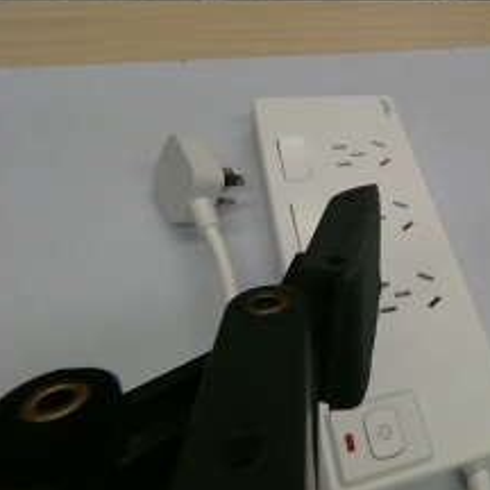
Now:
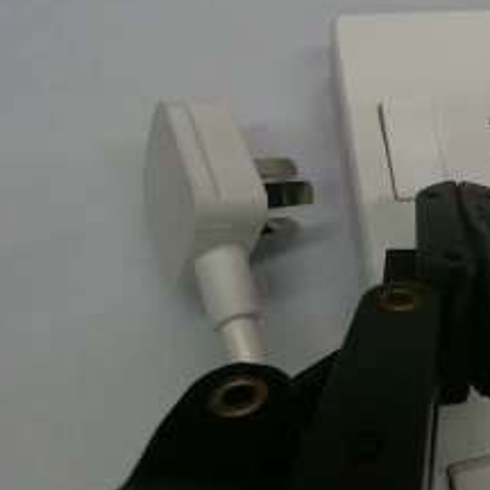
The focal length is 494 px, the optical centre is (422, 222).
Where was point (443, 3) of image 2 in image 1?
[315, 91]
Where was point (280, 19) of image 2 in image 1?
[221, 99]
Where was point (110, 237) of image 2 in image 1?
[133, 207]
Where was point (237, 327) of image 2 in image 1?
[212, 231]
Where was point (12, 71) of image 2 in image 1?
[68, 126]
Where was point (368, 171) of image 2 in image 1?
[272, 168]
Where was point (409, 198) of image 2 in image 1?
[291, 180]
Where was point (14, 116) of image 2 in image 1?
[72, 149]
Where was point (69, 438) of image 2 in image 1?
[121, 294]
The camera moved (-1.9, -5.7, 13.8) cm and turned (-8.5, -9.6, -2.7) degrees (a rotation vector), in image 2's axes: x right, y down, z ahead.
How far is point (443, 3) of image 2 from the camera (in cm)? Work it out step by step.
In image 1: (315, 91)
Lens distortion: small
Corrected for the turn = (315, 91) rotated by (8.5, 9.6, 2.7) degrees = (404, 9)
Parallax in x = 404 − 443 = -39 px
Pixels from centre = 404 − 422 = -18 px
Depth = (focal length × move right − pixels from centre × move ahead) / parallax = (494 × (-1.9) − (-18) × 13.8) / (-39) = (-938.6 − (-248.4)) / (-39) = -690.2 / (-39) = 17.7 cm
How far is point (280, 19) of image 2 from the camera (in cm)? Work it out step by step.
In image 1: (221, 99)
Lens distortion: small
Corrected for the turn = (221, 99) rotated by (8.5, 9.6, 2.7) degrees = (312, 19)
Parallax in x = 312 − 280 = 32 px
Pixels from centre = 312 − 422 = -110 px
Depth = (focal length × move right − pixels from centre × move ahead) / parallax = (494 × (-1.9) − (-110) × 13.8) / 32 = (-938.6 − (-1518)) / 32 = 579.4 / 32 = 18.1 cm
